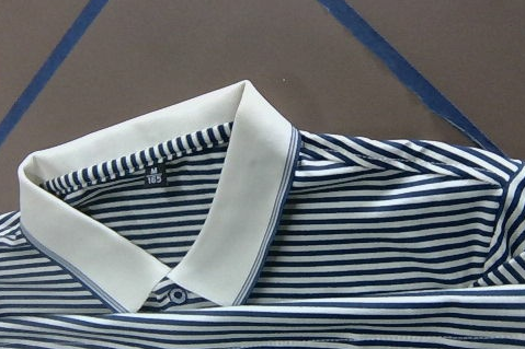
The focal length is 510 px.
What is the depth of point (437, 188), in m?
0.259
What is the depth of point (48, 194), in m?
0.317
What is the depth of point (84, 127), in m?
0.323
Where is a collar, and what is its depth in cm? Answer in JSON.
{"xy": [220, 267], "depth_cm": 29.3}
